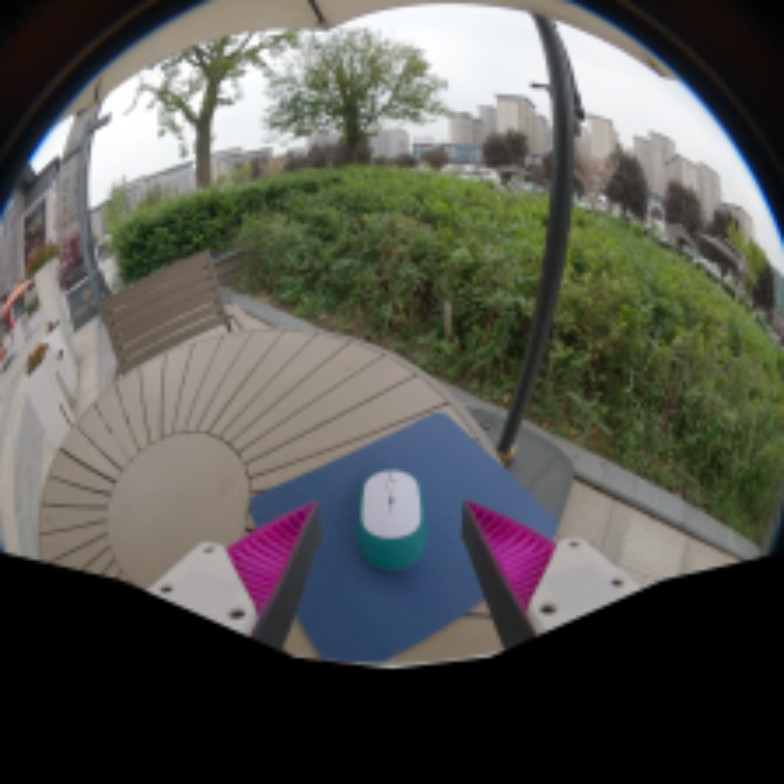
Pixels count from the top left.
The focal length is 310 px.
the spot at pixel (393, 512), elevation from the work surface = 1.4 inches.
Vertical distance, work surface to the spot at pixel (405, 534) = 1.5 inches.
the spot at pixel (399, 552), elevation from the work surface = 1.0 inches.
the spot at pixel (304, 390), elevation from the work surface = 0.0 inches.
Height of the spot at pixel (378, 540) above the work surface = 1.4 inches.
